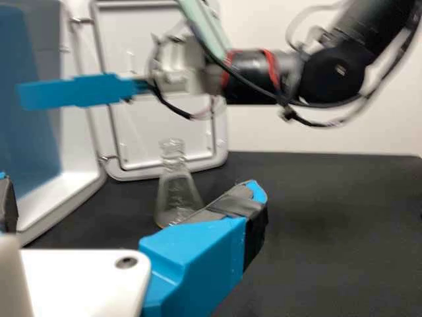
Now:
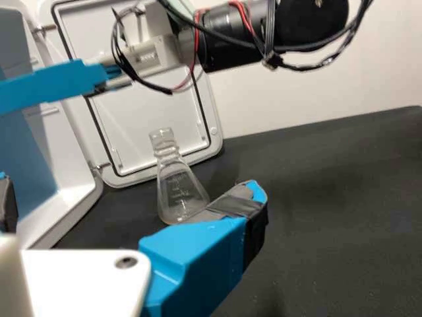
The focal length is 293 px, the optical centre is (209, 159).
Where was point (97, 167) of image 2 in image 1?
[103, 158]
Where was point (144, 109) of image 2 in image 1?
[158, 112]
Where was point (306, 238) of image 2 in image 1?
[287, 267]
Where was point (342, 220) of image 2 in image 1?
[323, 256]
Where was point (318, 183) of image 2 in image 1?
[308, 216]
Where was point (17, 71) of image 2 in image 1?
[46, 56]
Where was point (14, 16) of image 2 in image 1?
[53, 5]
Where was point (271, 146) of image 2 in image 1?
[271, 169]
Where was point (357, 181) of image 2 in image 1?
[345, 221]
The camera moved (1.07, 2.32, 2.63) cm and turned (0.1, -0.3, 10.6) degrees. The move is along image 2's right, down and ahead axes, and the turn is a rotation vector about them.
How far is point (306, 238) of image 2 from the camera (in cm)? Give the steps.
Match in image 1: (287, 267)
Lens distortion: small
Corrected for the turn = (287, 267) rotated by (-0.1, 0.3, -10.6) degrees = (307, 251)
Shift in y = 251 - 238 = 13 px
Pixels from centre = 251 - 159 = 92 px
Depth = (focal length · move down - pixels from centre · move ahead) / shift = (293 · 2.32 - 92 · 2.63) / 13 = (679.76 - 241.96) / 13 = 437.8 / 13 = 33.7 cm
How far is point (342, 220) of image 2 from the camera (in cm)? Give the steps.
Match in image 1: (323, 256)
Lens distortion: small
Corrected for the turn = (323, 256) rotated by (-0.1, 0.3, -10.6) degrees = (341, 234)
Shift in y = 234 - 220 = 14 px
Pixels from centre = 234 - 159 = 75 px
Depth = (focal length · move down - pixels from centre · move ahead) / shift = (293 · 2.32 - 75 · 2.63) / 14 = (679.76 - 197.25) / 14 = 482.51 / 14 = 34.5 cm
